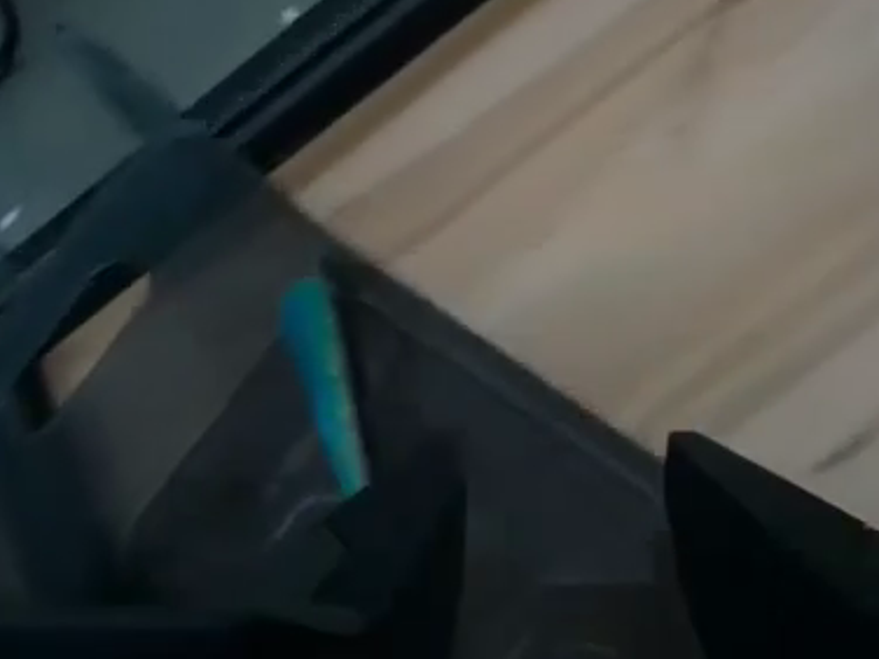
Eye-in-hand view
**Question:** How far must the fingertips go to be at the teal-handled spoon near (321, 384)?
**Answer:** 0.157 m.

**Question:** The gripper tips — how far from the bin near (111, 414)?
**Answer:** 0.224 m.

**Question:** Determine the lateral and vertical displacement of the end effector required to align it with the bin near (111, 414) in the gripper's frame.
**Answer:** 0.155 m left; 0.063 m down.

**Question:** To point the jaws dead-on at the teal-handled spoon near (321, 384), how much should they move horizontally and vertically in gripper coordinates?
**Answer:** 0.072 m left; 0.043 m down.

